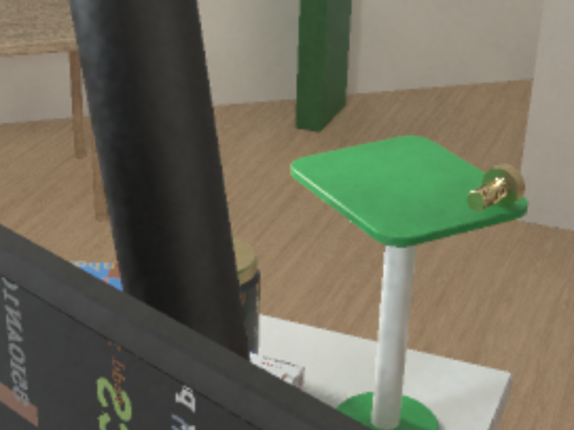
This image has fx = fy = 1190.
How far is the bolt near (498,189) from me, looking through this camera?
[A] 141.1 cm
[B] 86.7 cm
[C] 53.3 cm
[B]

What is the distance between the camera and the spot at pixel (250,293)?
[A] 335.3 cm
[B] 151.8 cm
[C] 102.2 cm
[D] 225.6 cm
[C]

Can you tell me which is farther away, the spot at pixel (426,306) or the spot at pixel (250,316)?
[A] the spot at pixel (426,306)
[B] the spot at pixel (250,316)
[A]

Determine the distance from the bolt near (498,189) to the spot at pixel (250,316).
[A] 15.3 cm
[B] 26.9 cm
[B]

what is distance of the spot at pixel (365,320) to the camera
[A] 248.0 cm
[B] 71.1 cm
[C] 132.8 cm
[A]

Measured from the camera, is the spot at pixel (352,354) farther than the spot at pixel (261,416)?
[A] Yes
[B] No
[A]

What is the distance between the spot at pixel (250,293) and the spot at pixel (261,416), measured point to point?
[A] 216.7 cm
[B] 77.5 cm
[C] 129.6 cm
[B]

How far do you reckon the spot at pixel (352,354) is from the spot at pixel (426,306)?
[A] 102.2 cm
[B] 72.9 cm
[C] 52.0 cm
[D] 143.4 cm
[D]

